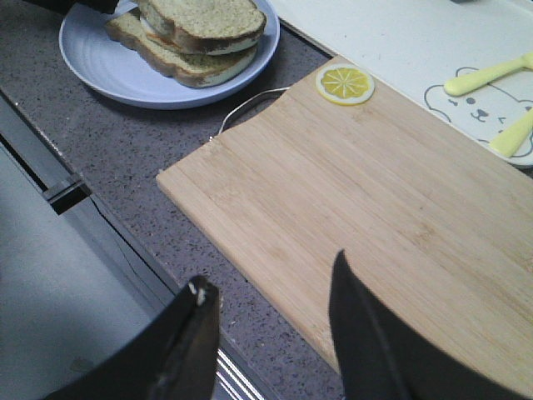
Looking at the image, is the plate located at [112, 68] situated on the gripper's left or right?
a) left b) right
a)
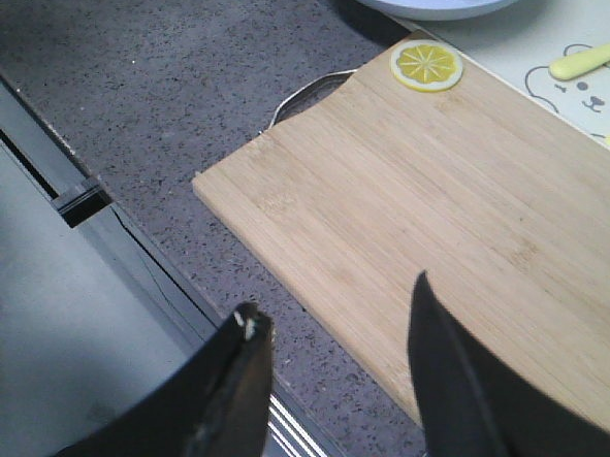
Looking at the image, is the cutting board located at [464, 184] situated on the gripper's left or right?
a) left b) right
b)
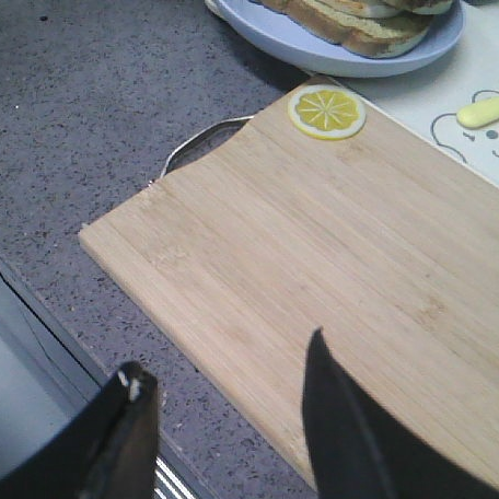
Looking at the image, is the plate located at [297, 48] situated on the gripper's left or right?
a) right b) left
a)
